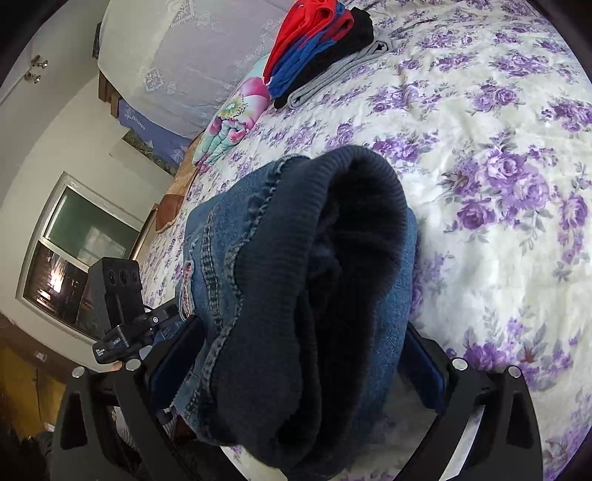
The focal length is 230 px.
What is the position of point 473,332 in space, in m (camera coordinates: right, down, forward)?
(0.071, 0.033, 0.068)

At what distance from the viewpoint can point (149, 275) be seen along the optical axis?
735 millimetres

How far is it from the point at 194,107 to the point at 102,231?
1381mm

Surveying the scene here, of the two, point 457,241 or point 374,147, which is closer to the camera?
point 457,241

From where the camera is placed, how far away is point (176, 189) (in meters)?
0.853

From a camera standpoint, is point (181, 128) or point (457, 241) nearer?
point (457, 241)

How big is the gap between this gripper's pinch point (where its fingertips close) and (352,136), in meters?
0.170

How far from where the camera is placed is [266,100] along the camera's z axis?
552 mm

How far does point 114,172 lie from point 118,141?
29.9 centimetres

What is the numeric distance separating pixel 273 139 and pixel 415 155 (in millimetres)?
314

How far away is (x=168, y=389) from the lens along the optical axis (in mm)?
64

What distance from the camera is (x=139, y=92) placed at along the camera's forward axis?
2.625 ft

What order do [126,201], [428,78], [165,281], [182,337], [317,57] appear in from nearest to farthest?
[182,337] < [428,78] < [317,57] < [165,281] < [126,201]

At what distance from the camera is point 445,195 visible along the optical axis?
0.347 ft

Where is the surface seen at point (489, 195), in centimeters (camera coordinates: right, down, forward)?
(9.9, -3.0, 8.4)

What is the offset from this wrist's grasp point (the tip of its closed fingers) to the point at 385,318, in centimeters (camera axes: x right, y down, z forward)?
(3.2, -1.2, -5.1)

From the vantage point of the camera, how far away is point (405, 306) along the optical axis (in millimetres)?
82

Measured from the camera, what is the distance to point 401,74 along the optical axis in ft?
0.625

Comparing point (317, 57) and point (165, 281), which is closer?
point (317, 57)

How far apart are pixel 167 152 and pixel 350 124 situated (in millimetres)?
1778

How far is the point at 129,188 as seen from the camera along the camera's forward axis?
146.9 centimetres

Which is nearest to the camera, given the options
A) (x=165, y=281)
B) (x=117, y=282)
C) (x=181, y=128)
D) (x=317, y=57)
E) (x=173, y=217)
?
(x=117, y=282)

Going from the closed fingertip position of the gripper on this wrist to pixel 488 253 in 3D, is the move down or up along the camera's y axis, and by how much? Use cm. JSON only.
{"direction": "up", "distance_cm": 3.6}

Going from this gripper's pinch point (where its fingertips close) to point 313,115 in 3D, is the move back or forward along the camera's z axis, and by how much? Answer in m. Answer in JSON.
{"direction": "forward", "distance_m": 0.170}

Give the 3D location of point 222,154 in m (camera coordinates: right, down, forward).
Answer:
(-0.252, -0.330, 0.685)

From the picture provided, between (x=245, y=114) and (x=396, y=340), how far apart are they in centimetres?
62.0

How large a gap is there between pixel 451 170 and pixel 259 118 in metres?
0.581
